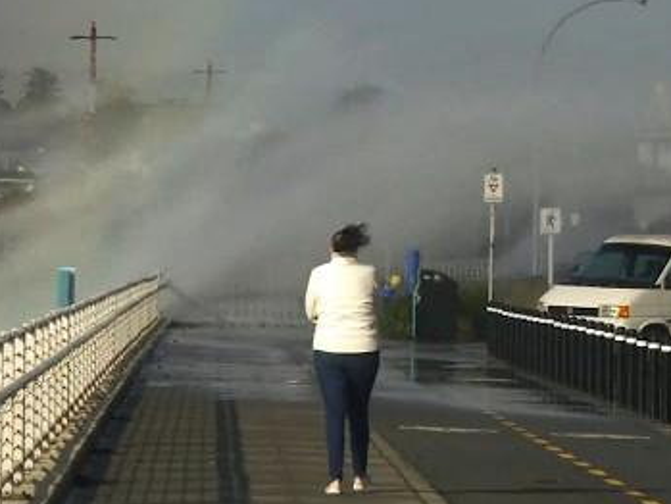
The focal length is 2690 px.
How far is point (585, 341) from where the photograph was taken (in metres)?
38.1

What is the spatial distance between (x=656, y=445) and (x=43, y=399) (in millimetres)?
8087

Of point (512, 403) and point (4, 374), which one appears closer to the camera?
point (4, 374)

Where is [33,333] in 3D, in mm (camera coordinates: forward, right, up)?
(22491, -2530, -684)

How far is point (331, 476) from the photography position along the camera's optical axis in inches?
850

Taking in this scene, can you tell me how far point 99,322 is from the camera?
112 feet

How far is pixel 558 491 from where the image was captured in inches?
889

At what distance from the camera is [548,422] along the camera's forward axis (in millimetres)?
31775

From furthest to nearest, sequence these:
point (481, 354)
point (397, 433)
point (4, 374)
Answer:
point (481, 354) → point (397, 433) → point (4, 374)

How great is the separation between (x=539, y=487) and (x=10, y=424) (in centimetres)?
537

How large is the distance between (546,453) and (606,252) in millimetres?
16336

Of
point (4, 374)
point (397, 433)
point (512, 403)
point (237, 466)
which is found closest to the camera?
point (4, 374)

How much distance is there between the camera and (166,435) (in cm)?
2780

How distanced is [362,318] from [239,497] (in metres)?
1.73

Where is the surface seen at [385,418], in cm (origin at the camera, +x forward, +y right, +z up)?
(3170, 59, -196)

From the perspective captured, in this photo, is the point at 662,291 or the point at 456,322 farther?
the point at 456,322

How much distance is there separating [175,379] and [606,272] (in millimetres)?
7579

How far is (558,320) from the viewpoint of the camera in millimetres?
41019

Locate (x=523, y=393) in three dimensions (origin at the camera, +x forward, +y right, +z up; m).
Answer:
(38.04, 2.65, -1.99)

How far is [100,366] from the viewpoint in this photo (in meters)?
34.3

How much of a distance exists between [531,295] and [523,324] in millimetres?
26302

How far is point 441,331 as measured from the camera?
190 ft

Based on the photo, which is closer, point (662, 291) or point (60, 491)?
point (60, 491)
